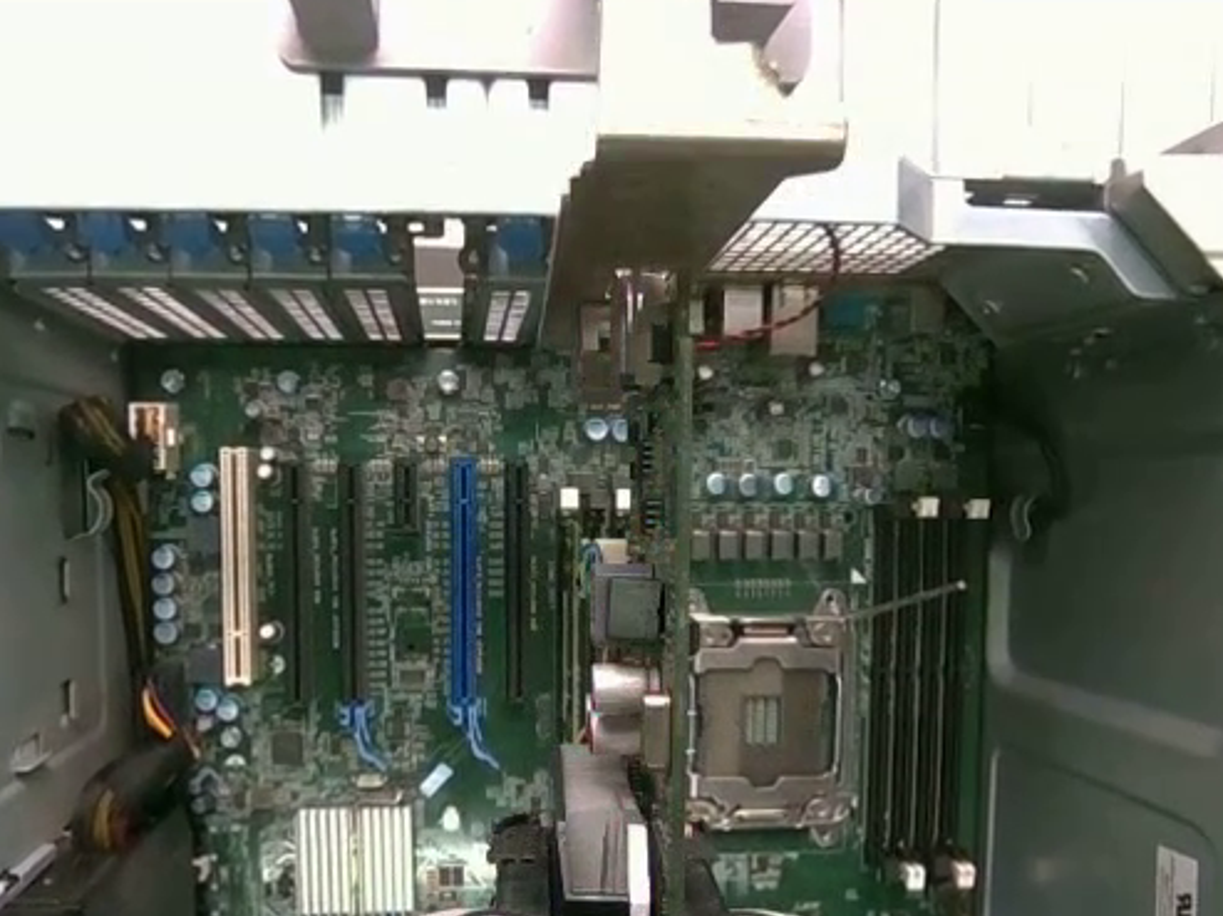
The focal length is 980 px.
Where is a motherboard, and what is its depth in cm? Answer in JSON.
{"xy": [400, 534], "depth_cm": 36.2}
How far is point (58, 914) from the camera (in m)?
0.248
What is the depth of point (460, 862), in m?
0.372
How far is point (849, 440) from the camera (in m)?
0.376
